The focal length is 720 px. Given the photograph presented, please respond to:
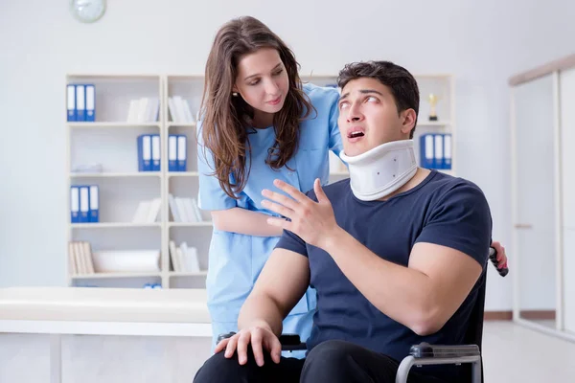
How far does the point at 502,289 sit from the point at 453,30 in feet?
6.54

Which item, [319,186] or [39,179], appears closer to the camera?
[319,186]

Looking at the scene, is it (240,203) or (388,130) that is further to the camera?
(240,203)

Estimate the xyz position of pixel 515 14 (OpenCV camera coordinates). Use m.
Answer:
(1.72, -1.33, 5.42)

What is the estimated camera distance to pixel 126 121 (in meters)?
5.13

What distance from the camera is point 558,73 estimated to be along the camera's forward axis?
187 inches

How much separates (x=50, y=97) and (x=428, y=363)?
4.49 metres

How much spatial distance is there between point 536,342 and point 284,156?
324 cm

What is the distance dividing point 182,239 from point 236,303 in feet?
10.9

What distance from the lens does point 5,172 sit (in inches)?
205

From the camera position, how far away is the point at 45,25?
5.20 meters

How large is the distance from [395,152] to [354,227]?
0.63 feet

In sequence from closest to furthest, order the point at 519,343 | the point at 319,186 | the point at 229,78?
the point at 319,186
the point at 229,78
the point at 519,343

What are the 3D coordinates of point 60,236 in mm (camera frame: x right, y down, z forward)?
(-1656, 326, 5254)

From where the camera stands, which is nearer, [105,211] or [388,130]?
[388,130]

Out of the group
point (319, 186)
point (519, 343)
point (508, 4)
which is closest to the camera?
point (319, 186)

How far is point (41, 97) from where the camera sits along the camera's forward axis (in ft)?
17.1

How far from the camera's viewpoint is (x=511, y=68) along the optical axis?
544cm

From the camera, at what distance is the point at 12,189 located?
522cm

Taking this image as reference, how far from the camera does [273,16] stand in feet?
17.4

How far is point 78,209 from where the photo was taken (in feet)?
16.2

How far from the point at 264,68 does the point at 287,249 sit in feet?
1.51

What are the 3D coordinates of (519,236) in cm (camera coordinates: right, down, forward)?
(177, 34, 547)
